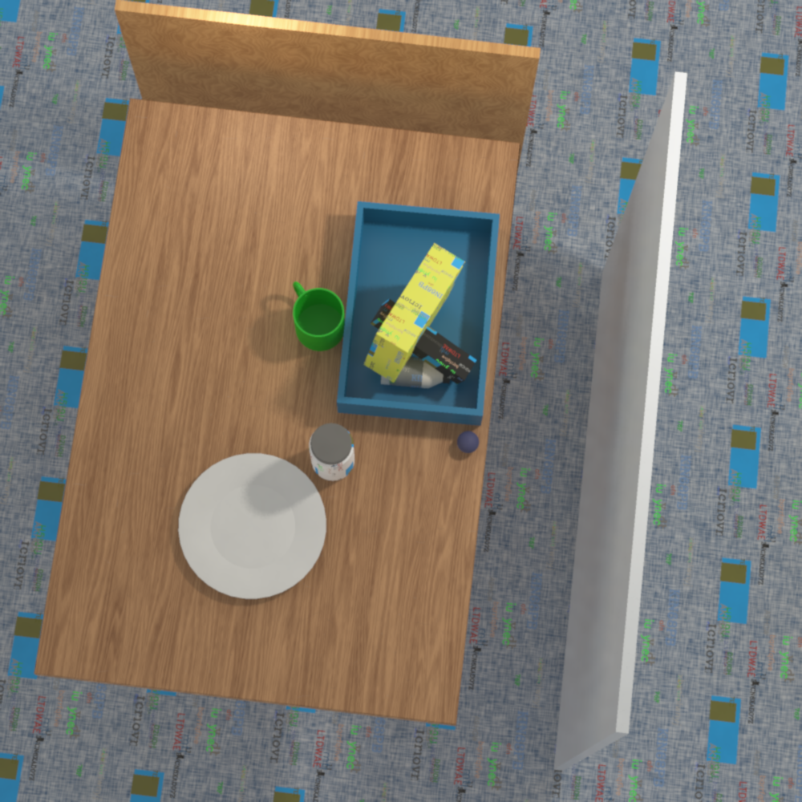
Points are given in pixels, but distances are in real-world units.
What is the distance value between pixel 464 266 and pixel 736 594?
107.5cm

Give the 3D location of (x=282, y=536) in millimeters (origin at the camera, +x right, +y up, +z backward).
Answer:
(-210, -242, -3327)

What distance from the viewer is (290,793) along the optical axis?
3.929 metres

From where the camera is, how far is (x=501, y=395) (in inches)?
163.14

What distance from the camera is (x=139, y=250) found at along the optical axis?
11.350 ft

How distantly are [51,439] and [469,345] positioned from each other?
3.757 ft

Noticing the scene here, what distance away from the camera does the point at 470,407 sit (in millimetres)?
3389

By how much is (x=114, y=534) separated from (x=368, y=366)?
1.780 ft

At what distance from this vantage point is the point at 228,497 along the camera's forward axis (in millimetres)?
3343

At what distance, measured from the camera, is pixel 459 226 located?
3455 mm

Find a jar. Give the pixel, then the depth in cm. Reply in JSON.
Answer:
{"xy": [332, 451], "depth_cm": 322.7}

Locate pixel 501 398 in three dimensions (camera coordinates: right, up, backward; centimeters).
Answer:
(22.3, 0.6, -414.2)

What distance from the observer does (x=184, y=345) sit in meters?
3.416

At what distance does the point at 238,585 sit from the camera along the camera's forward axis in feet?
10.812

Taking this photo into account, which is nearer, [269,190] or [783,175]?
[269,190]

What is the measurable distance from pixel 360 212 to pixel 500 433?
0.881 m

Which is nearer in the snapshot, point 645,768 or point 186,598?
point 186,598

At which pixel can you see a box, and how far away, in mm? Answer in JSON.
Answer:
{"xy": [413, 312], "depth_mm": 3217}

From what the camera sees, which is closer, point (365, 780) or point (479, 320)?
point (479, 320)
